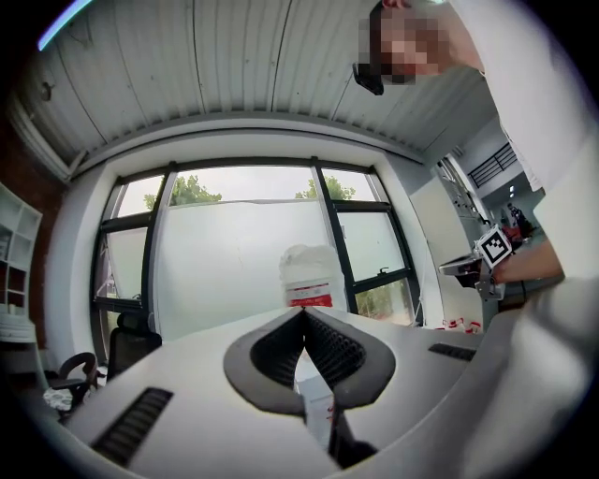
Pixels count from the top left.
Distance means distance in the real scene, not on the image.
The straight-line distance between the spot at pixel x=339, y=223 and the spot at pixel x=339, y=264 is 0.8 m.
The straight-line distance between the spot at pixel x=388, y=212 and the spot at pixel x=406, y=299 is 1.1 m.
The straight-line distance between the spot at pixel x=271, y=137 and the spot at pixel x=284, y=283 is 1.4 m.
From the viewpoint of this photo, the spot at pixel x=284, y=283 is 0.6 m away.
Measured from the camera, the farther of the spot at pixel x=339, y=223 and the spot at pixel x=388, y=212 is the spot at pixel x=388, y=212.
